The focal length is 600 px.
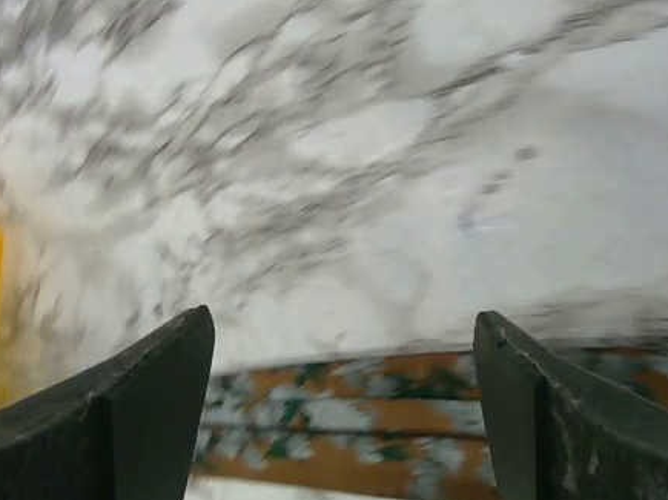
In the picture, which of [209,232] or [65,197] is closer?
[209,232]

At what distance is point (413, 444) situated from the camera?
261 millimetres

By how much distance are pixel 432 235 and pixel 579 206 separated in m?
0.061

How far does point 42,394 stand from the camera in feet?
0.316

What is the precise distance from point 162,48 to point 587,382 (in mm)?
309

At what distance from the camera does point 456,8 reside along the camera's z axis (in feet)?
0.788

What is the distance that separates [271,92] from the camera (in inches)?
11.64

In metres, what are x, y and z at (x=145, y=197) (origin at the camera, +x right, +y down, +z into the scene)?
(-0.109, -0.031, 0.352)

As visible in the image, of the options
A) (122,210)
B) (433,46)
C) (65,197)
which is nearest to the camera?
(433,46)

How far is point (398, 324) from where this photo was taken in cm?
26.4

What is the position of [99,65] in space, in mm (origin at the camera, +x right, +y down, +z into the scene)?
(-142, -112, 368)

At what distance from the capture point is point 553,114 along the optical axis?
0.726 ft

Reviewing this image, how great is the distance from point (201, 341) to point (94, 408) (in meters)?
0.055

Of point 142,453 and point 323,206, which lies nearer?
point 142,453

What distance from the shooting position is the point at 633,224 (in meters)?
0.208

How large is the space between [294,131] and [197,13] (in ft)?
0.303

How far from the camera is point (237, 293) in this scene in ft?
1.037

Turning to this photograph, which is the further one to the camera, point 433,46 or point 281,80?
point 281,80

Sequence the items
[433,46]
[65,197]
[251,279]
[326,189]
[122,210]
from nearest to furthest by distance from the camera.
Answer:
[433,46] → [326,189] → [251,279] → [122,210] → [65,197]

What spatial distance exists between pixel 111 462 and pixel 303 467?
0.218 metres

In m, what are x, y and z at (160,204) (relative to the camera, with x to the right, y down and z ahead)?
(-0.098, -0.026, 0.345)

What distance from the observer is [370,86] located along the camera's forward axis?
0.265m

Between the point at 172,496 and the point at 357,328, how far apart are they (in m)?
0.160
